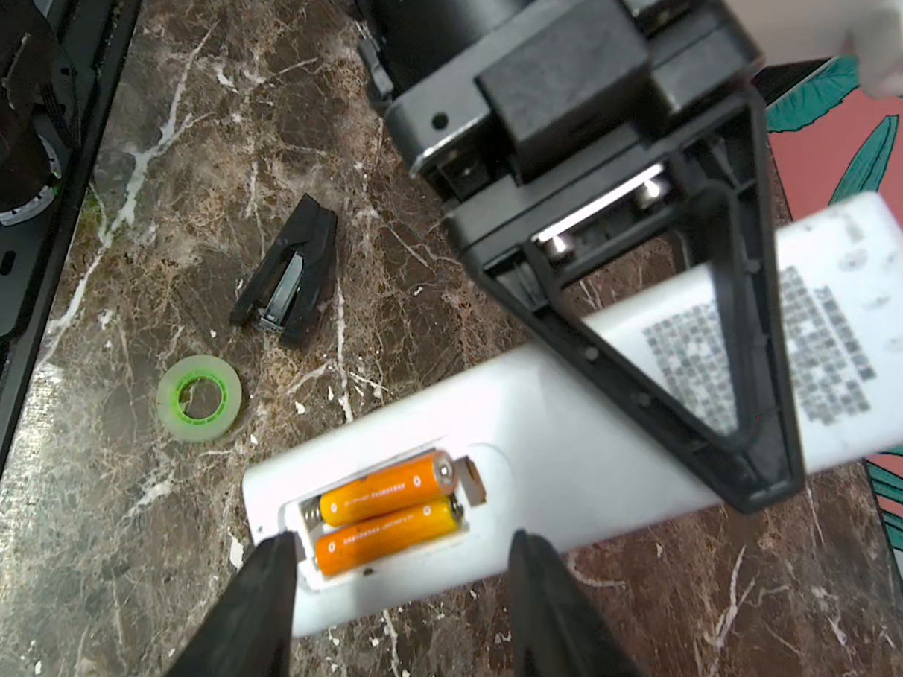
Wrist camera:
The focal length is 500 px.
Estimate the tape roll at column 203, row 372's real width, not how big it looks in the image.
About 51 mm.
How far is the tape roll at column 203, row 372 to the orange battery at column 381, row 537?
approx 226 mm
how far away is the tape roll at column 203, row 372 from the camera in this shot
325 mm.
